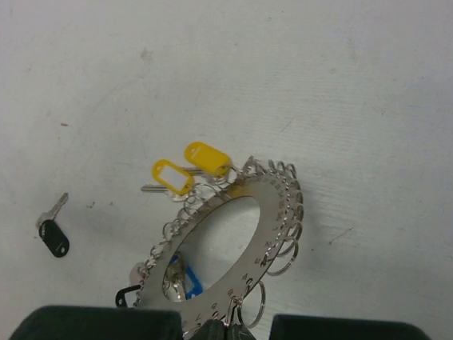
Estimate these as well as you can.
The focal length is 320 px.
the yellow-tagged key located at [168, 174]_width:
2 cm
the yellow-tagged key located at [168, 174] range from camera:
28 cm
